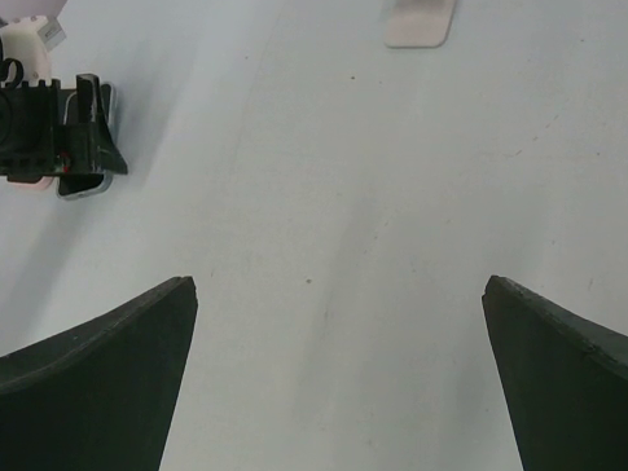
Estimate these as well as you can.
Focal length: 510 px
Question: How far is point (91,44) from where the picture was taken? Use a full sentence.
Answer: The depth at point (91,44) is 0.745 m.

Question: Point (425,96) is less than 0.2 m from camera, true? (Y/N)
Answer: N

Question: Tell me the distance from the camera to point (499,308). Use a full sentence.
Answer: In this image, the depth of point (499,308) is roughly 0.134 m.

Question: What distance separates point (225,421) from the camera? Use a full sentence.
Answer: In camera coordinates, point (225,421) has a depth of 0.435 m.

